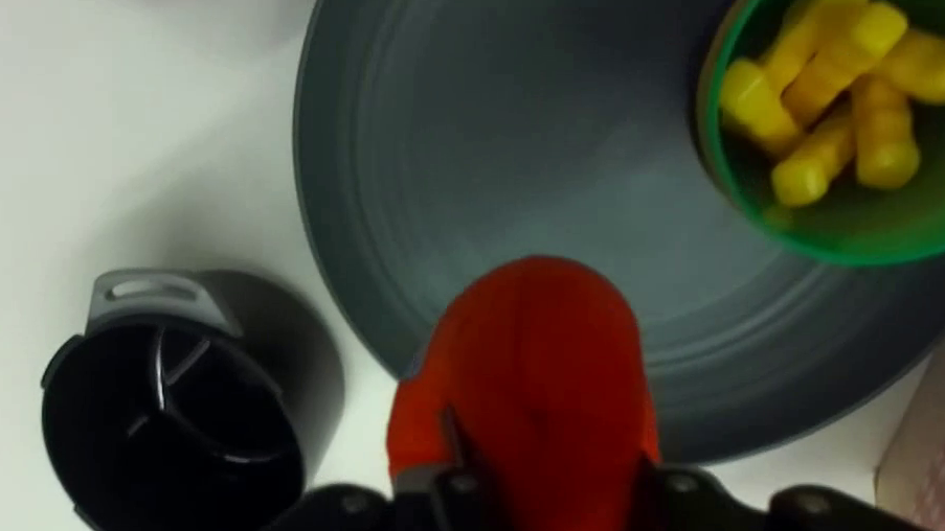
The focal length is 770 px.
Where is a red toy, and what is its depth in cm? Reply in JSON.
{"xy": [531, 369], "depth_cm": 14.6}
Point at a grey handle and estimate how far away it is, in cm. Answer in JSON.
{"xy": [131, 291], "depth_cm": 29.3}
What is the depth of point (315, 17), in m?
0.273
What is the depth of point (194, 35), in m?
0.319
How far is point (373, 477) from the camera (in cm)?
38.5
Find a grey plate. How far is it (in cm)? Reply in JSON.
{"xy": [493, 97], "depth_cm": 30.0}
